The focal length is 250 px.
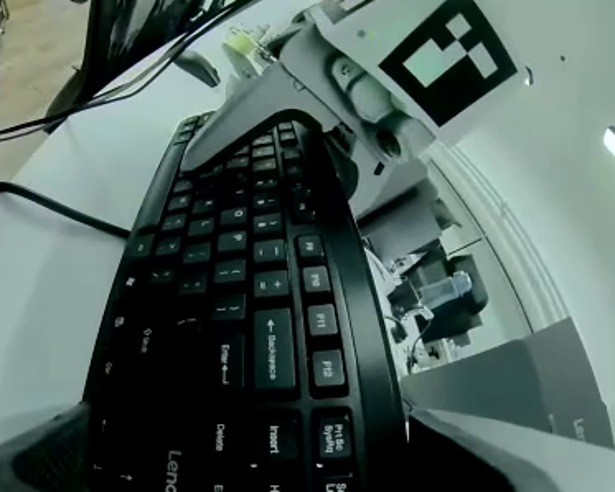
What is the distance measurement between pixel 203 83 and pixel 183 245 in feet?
1.55

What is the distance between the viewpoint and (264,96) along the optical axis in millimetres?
123

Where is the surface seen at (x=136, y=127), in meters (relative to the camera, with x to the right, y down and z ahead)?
(-0.167, -0.130, 0.210)

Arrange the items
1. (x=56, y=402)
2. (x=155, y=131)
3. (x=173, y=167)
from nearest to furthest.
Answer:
(x=56, y=402) < (x=173, y=167) < (x=155, y=131)

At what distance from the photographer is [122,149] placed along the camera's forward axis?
182 millimetres

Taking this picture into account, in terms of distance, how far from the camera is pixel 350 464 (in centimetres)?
7.3

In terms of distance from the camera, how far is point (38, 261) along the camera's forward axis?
0.284 feet

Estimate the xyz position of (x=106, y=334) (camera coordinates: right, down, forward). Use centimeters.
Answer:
(-9.5, 4.0, 8.8)

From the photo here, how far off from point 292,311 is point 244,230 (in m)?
0.05

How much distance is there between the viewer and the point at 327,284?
0.12 meters

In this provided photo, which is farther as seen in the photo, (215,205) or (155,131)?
(155,131)

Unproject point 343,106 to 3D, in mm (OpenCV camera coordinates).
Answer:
(21, -72, 127)

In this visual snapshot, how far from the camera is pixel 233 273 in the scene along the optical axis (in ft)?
0.37

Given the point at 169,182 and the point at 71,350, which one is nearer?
the point at 71,350

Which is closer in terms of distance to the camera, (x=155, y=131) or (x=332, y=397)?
(x=332, y=397)

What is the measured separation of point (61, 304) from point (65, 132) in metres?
0.15

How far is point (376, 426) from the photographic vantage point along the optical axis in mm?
83

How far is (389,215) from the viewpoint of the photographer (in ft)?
2.21

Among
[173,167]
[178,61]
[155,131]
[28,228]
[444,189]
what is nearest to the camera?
[28,228]

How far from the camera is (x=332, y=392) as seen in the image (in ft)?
0.30

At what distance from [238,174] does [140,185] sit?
0.10m

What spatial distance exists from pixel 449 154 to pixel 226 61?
3.99 metres

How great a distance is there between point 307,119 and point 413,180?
56.8 centimetres
